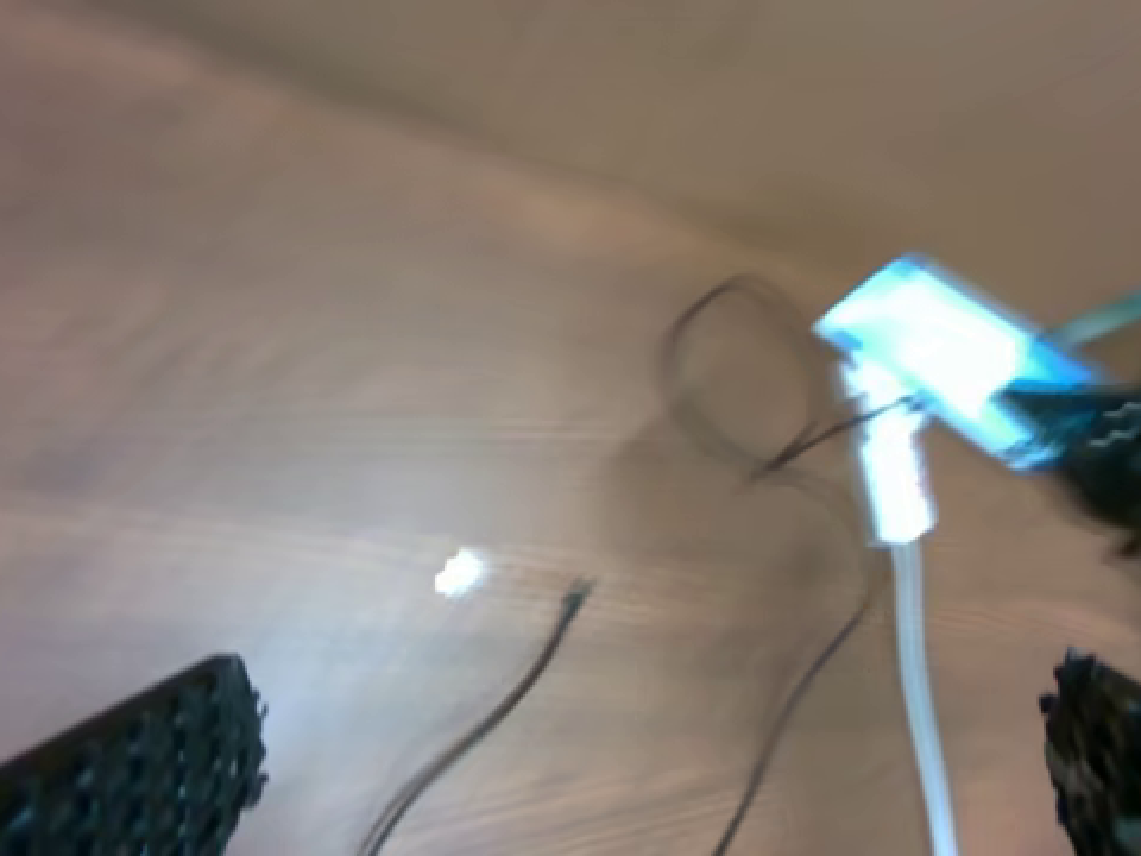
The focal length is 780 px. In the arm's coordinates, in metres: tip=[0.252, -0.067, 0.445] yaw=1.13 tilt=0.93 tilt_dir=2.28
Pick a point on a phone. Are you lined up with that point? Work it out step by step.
Phone: at (911, 322)
Where the gripper would land if lowered vertically: (264, 715)
Error right in the image ≈ 0.308 m
Error up in the image ≈ 0.234 m
Image right, in the arm's axes = (cos(yaw), sin(yaw)) = (cos(1.13), sin(1.13)) = (0.427, 0.904)
Image up, in the arm's axes = (-sin(yaw), cos(yaw)) = (-0.904, 0.427)
Move = error right · image right + error up · image up = 0.308 · (0.427, 0.904) + 0.234 · (-0.904, 0.427) = (-0.080, 0.378) m
Target = tip + move = (0.252, -0.067) + (-0.080, 0.378) = (0.172, 0.311) m
Distance to move = √((-0.080)² + 0.378²) = 0.386 m
Lined up (within 0.02 m)? 0.386 ≥ 0.02, so no
